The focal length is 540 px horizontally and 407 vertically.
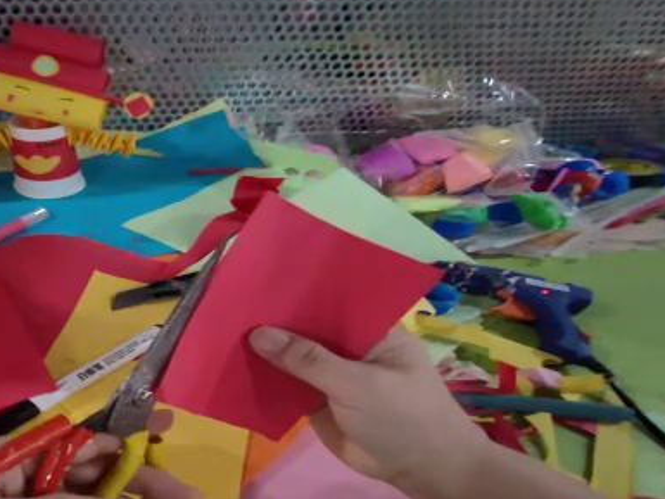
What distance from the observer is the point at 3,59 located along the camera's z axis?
435 millimetres

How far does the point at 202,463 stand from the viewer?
25.4 centimetres

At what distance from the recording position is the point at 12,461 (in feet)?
0.437

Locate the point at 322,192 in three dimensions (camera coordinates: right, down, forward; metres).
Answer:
(-0.012, -0.059, 0.489)

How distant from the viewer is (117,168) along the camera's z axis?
1.806 feet

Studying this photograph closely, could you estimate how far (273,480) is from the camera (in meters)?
0.262

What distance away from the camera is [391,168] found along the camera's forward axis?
0.633 m

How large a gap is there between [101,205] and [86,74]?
0.133m

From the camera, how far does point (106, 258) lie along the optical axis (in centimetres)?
40.7

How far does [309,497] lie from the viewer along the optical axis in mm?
260

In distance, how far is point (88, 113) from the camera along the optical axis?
1.508ft

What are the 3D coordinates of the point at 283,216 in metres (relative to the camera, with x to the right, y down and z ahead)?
(-0.019, -0.017, 0.230)

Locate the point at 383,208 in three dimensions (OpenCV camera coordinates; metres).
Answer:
(0.035, -0.040, 0.503)
